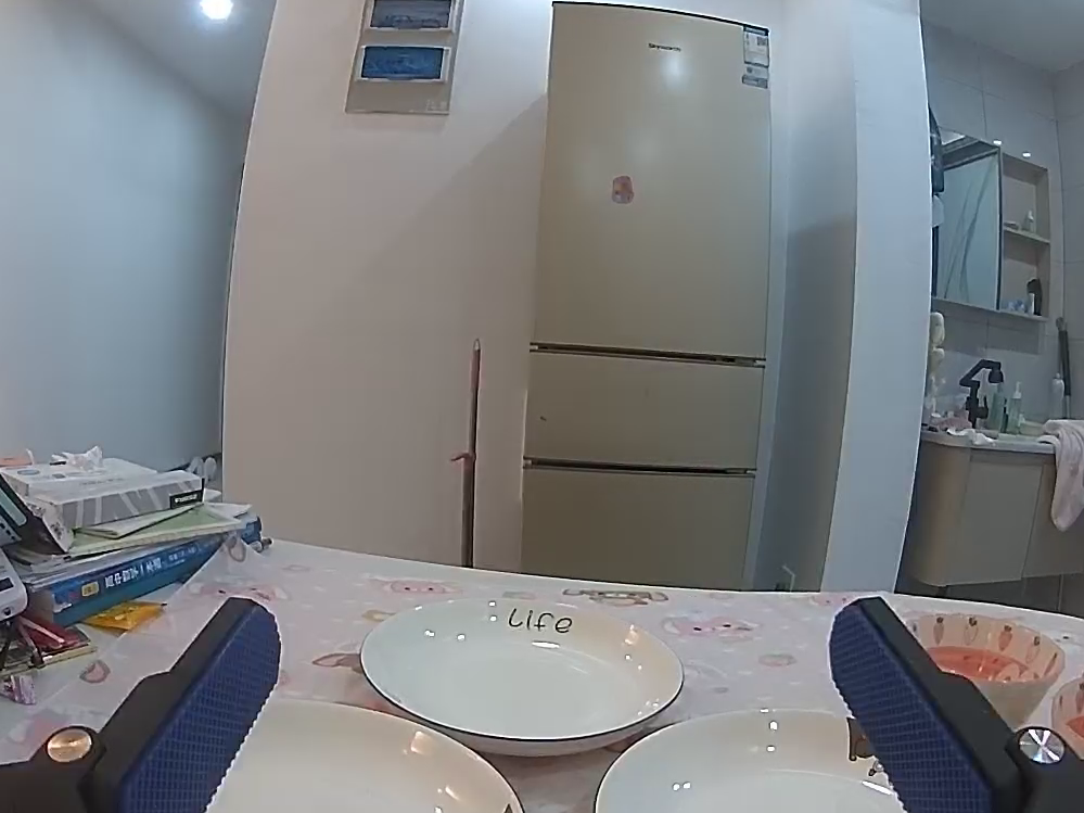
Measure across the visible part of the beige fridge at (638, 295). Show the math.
True size ~ 51.7 cm
Endpoints: (536, 289), (766, 304)
Size in pixels = sqrt((766 - 536)**2 + (304 - 289)**2) = 230 px
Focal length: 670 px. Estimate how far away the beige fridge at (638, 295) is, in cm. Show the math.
Distance from the camera = focal length * true size / size in pixels = 670 * 51.7 / 230 = 150.6 cm
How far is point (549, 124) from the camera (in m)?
1.39
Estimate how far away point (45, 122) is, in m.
2.03
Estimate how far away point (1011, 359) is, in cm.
198.2
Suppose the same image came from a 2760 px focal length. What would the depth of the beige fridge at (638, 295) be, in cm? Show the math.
Distance from the camera = focal length * true size / size in pixels = 2760 * 51.7 / 230 = 620.4 cm
